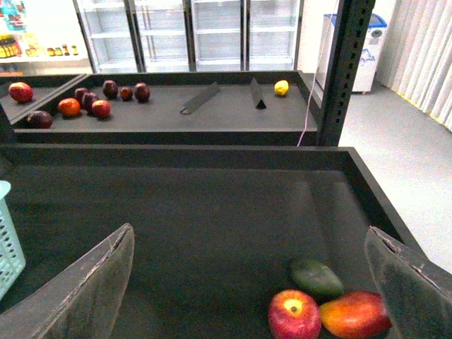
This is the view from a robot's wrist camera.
Is the horizontal gap from the red-orange mango-like fruit at [355, 315] to the left edge bigger than half the image width?
Options: no | yes
Answer: yes
Nudging the apple sideways with fingers on its right side in the camera's view: away from the gripper or toward the gripper?
Options: toward the gripper | away from the gripper
Answer: toward the gripper
If I nudge the apple horizontally to decrease its separation from the gripper, does it move left or right?
Options: left | right
Answer: left
